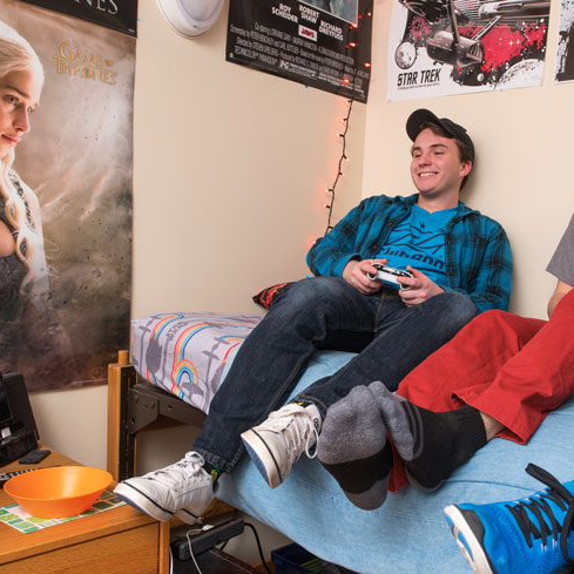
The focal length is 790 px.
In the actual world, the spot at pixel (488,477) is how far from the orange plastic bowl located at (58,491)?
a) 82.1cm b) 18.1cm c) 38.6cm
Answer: a) 82.1cm
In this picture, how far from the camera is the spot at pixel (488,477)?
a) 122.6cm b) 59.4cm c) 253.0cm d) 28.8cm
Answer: a) 122.6cm
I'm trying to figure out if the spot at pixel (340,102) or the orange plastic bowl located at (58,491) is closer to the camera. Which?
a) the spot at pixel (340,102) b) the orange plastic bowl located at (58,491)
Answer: b) the orange plastic bowl located at (58,491)
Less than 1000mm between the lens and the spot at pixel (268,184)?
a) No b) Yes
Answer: a) No
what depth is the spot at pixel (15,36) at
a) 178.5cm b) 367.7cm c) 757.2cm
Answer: a) 178.5cm
